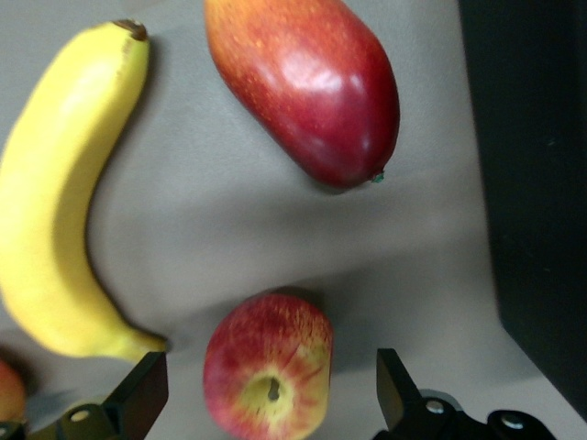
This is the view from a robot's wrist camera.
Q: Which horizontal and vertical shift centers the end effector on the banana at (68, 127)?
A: left: 3.8 inches and up: 4.2 inches
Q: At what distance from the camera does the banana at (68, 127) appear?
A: 6.5 inches
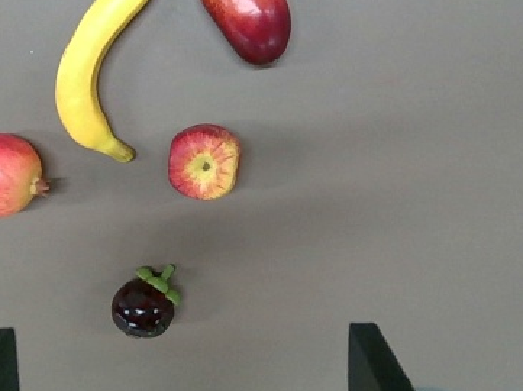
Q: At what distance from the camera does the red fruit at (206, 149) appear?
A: 19.5 inches
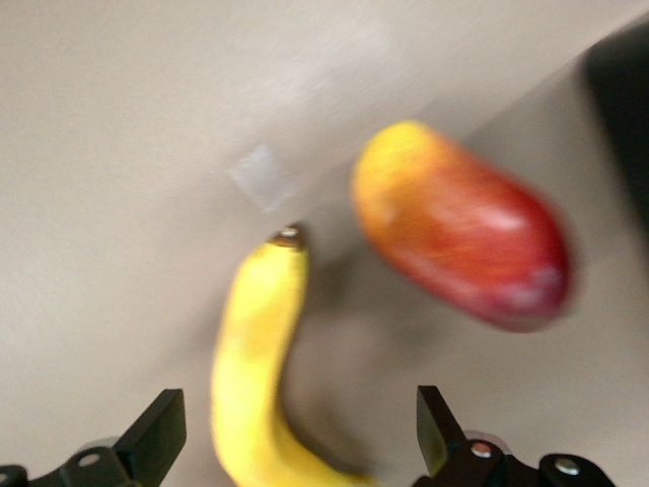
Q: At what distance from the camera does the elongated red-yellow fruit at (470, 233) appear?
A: 6.2 inches
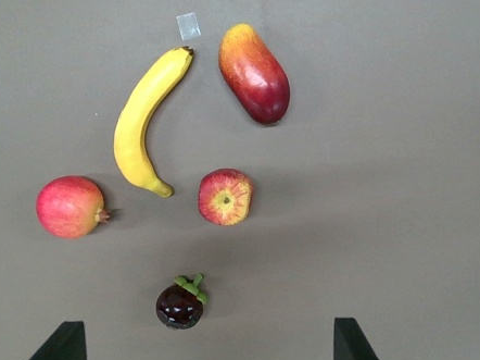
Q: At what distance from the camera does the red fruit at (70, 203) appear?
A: 19.6 inches
